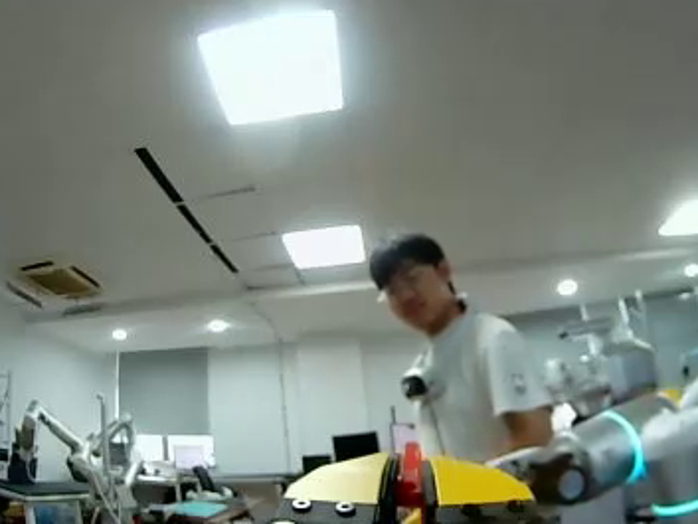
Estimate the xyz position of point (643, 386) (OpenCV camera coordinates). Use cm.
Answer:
(164.1, 70.8, 186.4)

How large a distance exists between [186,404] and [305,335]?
194.6 centimetres

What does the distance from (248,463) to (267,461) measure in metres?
0.274

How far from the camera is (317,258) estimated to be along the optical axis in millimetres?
3489

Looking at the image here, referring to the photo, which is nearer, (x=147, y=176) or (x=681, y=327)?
(x=147, y=176)

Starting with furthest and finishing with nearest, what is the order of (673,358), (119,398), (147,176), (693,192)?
(119,398), (673,358), (693,192), (147,176)

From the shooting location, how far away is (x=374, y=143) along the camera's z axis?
228.5cm

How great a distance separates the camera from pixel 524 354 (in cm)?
76.1

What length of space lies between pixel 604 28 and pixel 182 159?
7.592ft

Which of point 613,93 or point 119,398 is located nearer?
point 613,93

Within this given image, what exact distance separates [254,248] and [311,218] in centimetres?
60.7

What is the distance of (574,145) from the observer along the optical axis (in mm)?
2343

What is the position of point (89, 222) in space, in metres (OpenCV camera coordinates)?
(-1.909, -0.298, 2.637)

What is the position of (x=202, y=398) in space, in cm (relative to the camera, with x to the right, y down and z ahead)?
(-199.6, 177.2, 515.3)

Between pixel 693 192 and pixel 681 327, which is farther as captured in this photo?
pixel 681 327

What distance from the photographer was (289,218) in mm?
2938

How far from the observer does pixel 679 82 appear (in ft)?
5.632

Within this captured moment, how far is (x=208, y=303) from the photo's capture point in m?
3.999

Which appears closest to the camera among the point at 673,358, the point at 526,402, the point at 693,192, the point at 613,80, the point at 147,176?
the point at 526,402

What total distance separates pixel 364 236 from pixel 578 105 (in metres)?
1.848

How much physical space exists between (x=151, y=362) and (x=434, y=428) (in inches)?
216.89

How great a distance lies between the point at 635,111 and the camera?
79.13 inches

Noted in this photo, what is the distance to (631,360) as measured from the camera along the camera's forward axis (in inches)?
75.70
